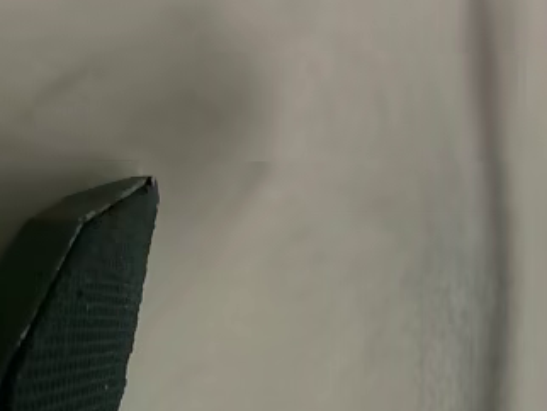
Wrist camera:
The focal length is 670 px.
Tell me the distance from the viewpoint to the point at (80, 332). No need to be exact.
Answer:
7 centimeters
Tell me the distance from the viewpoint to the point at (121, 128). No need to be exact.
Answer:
10 centimeters
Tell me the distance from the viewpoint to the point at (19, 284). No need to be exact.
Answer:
7 centimeters
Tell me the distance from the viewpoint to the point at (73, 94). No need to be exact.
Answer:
9 centimeters
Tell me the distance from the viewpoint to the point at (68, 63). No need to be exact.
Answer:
9 centimeters
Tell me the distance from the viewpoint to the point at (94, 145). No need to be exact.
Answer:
10 centimeters
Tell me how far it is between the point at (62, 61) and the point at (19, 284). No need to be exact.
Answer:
4 centimeters
